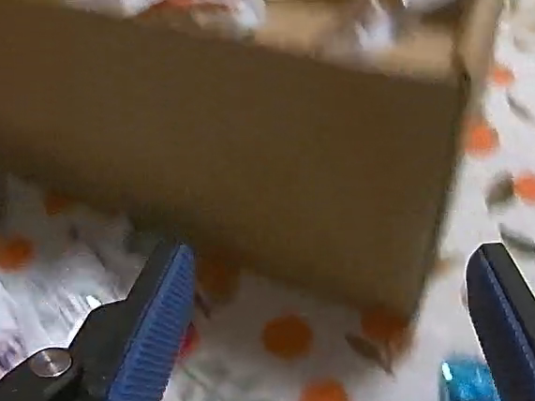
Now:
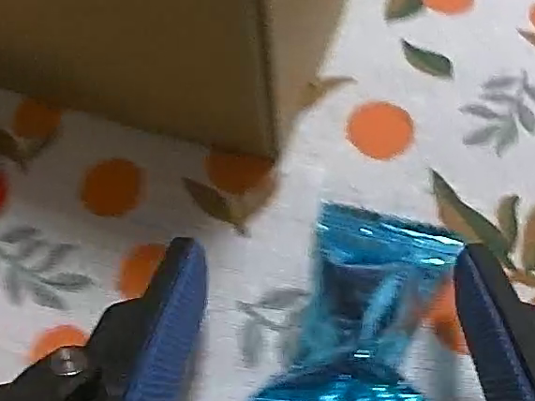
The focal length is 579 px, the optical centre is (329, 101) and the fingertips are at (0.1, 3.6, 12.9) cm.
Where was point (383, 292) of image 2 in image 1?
out of view
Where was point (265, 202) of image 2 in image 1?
[405, 351]
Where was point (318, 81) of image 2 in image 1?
[440, 257]
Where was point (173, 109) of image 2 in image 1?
[342, 284]
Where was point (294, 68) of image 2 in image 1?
[429, 251]
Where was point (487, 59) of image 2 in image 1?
out of view
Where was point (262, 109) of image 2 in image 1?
[415, 291]
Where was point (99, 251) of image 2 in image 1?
[281, 384]
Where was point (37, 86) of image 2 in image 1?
[213, 249]
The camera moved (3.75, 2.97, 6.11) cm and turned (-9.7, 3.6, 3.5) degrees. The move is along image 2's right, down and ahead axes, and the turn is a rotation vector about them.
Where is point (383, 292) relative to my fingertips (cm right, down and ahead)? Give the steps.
Match in image 1: out of view, so can't triangulate
Estimated depth ≈ 12.1 cm
Right of the camera ≈ 1.2 cm
Down from the camera ≈ 4.2 cm
Offset = (right, down, depth) - fingertips = (1.2, 4.2, 12.1) - (0.1, 3.6, 12.9) = (1.1, 0.6, -0.8) cm
Would closing now pinch that exact spot? yes
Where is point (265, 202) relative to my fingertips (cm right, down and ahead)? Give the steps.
Match in image 1: (405, 351)
Lens distortion: too large to triangulate
Estimated depth ≈ 15.4 cm
Right of the camera = (x - centre x) × depth / focal length = (265 - 329) × 15.4 / 579 = -1.7 cm
Down from the camera = (y - centre y) × depth / focal length = (202 - 101) × 15.4 / 579 = 2.7 cm
Offset = (right, down, depth) - fingertips = (-1.7, 2.7, 15.4) - (0.1, 3.6, 12.9) = (-1.8, -0.9, 2.5) cm
Would closing now pinch that exact spot? no
